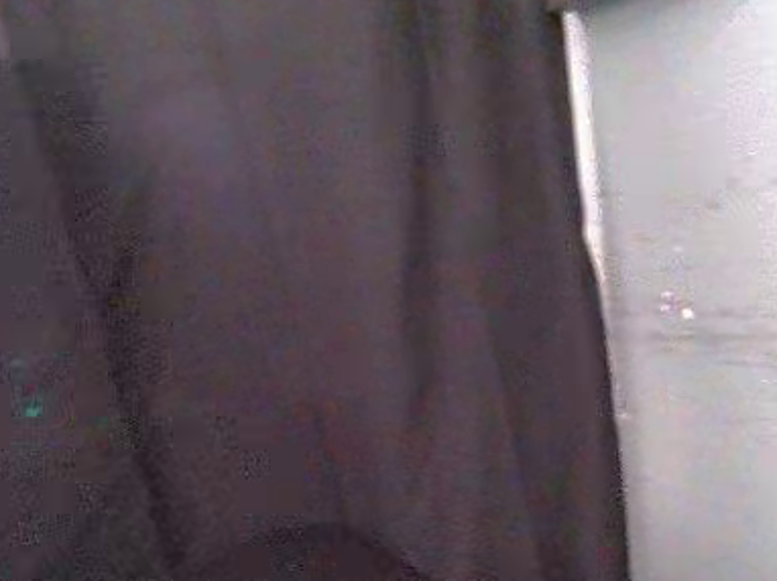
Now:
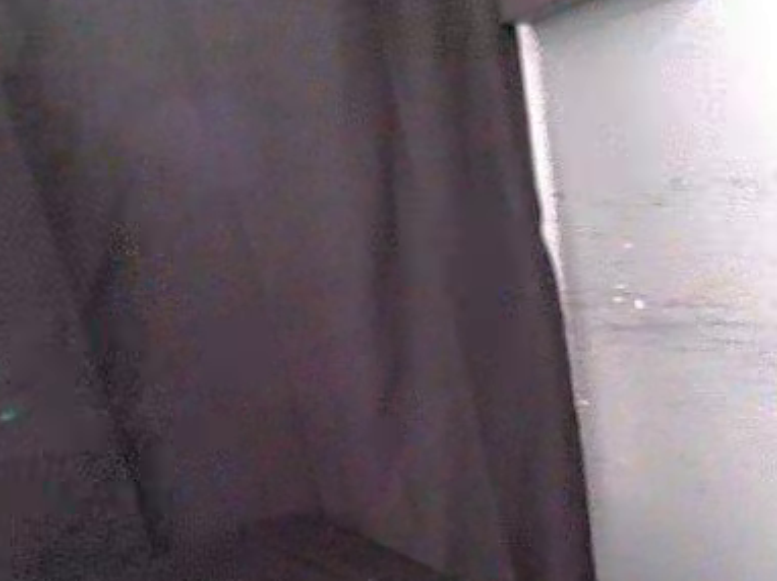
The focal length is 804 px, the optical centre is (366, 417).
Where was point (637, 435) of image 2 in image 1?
[680, 452]
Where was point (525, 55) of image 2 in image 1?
[572, 46]
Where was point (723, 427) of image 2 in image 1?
[774, 448]
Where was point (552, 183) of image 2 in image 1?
[596, 182]
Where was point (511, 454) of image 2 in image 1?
[545, 467]
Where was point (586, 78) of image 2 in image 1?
[635, 70]
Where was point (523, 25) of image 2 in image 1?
[570, 13]
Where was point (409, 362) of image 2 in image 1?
[440, 368]
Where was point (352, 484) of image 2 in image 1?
[377, 494]
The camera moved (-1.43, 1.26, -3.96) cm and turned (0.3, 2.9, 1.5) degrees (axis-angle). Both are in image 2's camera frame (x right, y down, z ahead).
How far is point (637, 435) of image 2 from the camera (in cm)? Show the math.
Same point in image 1: (680, 452)
Lens distortion: small
Without the rotation = (680, 452) rotated by (-0.3, -2.9, -1.5) degrees = (635, 448)
Shift in y = 448 - 435 = 13 px
Pixels from centre = 448 - 417 = 31 px
Depth = (focal length · move down - pixels from centre · move ahead) / shift = (804 · 1.26 - 31 · (-3.96)) / 13 = (1013.04 - (-122.76)) / 13 = 1135.8 / 13 = 87.4 cm
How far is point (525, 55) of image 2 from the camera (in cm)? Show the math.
Same point in image 1: (572, 46)
Lens distortion: small
Without the rotation = (572, 46) rotated by (-0.3, -2.9, -1.5) degrees = (519, 51)
Shift in x = 519 - 525 = -6 px, too small to triangulate
Depth by eye ≈ 83.6 cm
